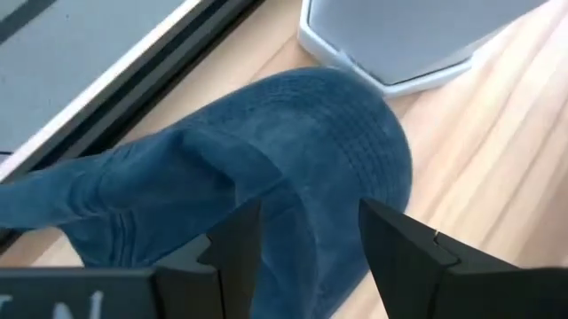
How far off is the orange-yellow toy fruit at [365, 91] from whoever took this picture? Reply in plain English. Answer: This photo doesn't show any orange-yellow toy fruit.
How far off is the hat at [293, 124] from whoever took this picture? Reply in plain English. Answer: Measured from the camera, the hat at [293, 124] is 13.4 cm away.
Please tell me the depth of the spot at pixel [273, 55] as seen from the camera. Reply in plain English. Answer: In this image, the depth of the spot at pixel [273, 55] is roughly 19.2 cm.
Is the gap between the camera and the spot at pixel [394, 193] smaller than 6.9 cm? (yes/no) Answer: no
